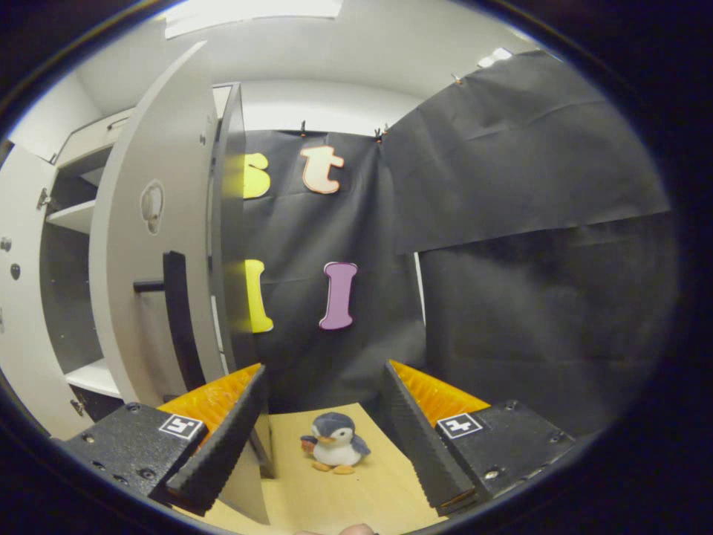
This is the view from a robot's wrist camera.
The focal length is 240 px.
What is the distance between the camera and the spot at 339,349? (Unit: m) Answer: about 0.911 m
What is the distance between the camera and the spot at 334,235? (Unit: m) Answer: about 0.936 m
What is the distance between the camera and the spot at 283,245? (Unit: m) Answer: about 0.873 m
What is the distance between the camera and the spot at 243,265? (Unit: m) Answer: about 0.579 m
What is the distance between the camera and the spot at 218,134? (Unit: m) Answer: about 0.321 m
